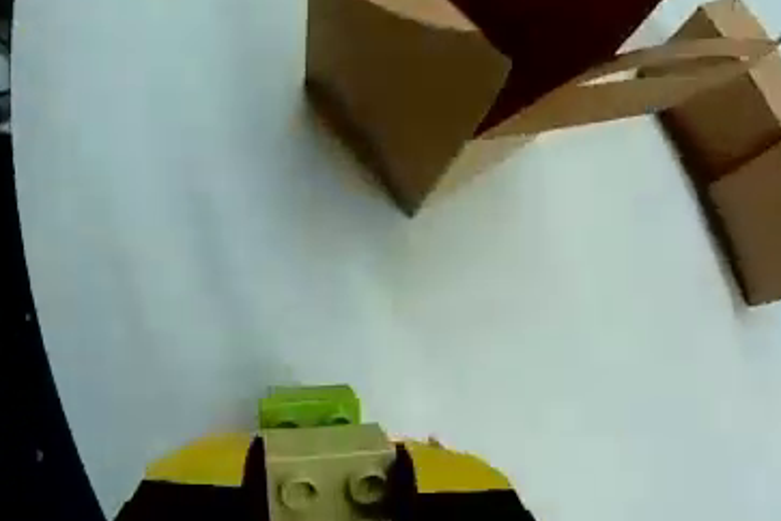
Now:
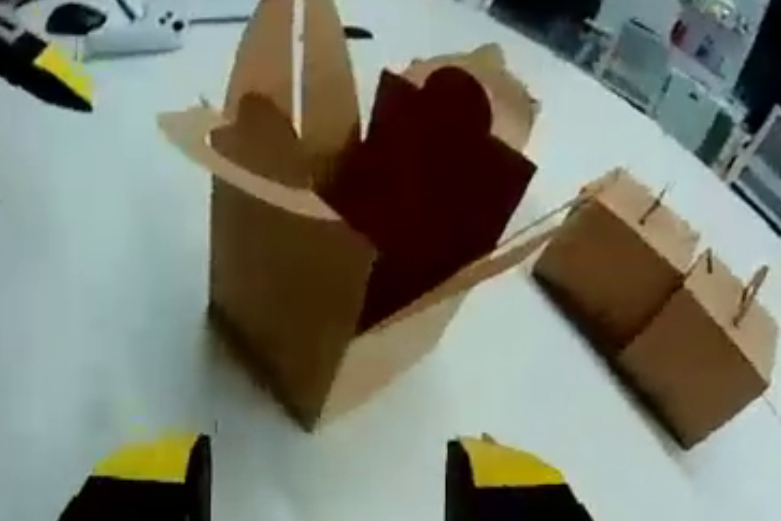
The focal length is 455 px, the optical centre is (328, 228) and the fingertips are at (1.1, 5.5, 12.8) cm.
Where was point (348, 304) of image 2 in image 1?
[472, 111]
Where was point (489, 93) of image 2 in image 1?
out of view
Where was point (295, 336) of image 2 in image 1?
[403, 128]
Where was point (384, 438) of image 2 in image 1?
[480, 225]
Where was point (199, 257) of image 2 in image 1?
[291, 29]
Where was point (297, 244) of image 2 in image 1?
[424, 51]
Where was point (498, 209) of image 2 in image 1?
[625, 19]
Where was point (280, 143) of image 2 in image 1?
out of view
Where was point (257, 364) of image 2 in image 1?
[358, 143]
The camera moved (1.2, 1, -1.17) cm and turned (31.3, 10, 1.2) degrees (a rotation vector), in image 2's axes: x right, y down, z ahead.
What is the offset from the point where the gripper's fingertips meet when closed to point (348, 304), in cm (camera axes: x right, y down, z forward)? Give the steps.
Match in image 1: (472, 111)
Lens distortion: too large to triangulate
Depth by eye ≈ 14.5 cm
Right of the camera = (x - centre x) × depth / focal length = (348 - 328) × 14.5 / 455 = 0.6 cm
Down from the camera = (y - centre y) × depth / focal length = (304 - 228) × 14.5 / 455 = 2.4 cm
Offset = (right, down, depth) - fingertips = (0.6, 2.4, 14.5) - (1.1, 5.5, 12.8) = (-0.5, -3.1, 1.7) cm
Would the fingertips close on that exact spot? no
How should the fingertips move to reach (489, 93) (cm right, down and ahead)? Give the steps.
Match in image 1: out of view, so can't triangulate
Depth by eye ≈ 18.4 cm
Right of the camera ≈ 7.0 cm
Down from the camera ≈ -5.9 cm
Offset = (right, down, depth) - fingertips = (7.0, -5.9, 18.4) - (1.1, 5.5, 12.8) = (5.9, -11.4, 5.6) cm
Would the fingertips close on that exact spot? no
